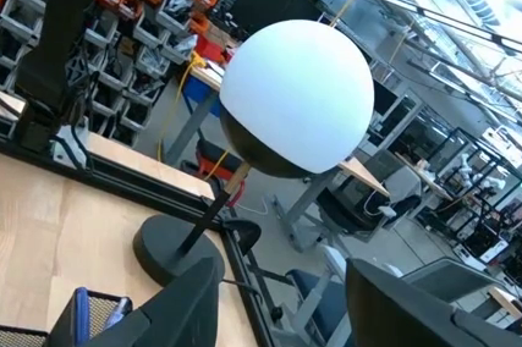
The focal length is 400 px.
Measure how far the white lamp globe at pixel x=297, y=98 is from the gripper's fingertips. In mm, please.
Measured at the fingertips, my distance to the white lamp globe at pixel x=297, y=98 is 372 millimetres.
